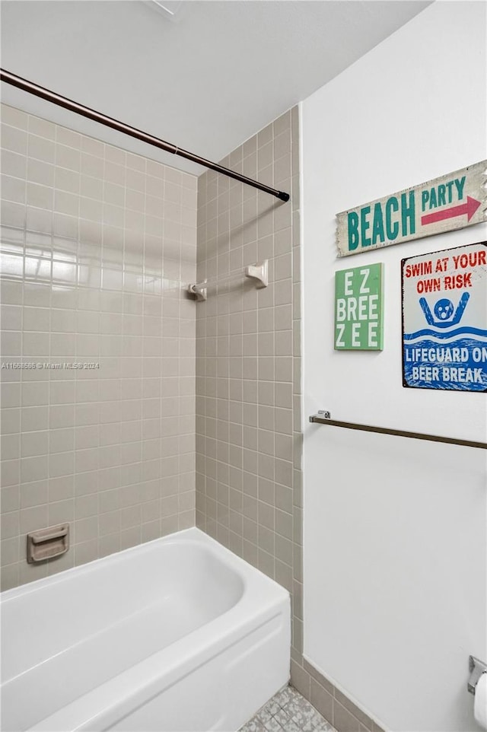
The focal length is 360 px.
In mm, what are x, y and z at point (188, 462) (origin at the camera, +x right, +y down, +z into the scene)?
(-310, 541, 2018)

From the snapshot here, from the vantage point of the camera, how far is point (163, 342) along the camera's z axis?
1.93m

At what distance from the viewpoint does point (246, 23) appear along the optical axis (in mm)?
1099

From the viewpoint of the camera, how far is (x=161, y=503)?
1.92 metres

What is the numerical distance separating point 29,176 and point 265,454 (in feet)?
5.11

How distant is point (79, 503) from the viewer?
166 centimetres

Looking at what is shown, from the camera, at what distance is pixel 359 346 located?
1.22 metres

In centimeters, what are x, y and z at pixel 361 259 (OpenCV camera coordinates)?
(40, -36, 122)

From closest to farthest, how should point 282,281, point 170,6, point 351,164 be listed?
point 170,6
point 351,164
point 282,281

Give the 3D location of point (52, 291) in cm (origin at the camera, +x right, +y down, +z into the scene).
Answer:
(-84, -33, 158)

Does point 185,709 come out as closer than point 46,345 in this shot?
Yes

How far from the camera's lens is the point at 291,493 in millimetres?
1472

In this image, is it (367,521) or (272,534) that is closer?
(367,521)

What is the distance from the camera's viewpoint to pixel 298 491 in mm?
1438

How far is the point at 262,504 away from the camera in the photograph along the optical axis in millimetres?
1604

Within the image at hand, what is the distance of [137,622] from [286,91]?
2.36 m

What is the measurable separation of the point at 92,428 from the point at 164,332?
1.97 ft

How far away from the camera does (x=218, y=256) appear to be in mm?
1886

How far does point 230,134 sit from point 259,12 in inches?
23.8

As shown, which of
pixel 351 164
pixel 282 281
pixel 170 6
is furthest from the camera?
pixel 282 281

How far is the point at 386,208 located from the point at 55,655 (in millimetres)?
2111

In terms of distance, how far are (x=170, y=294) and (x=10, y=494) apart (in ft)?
3.86

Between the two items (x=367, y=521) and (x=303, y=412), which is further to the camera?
(x=303, y=412)
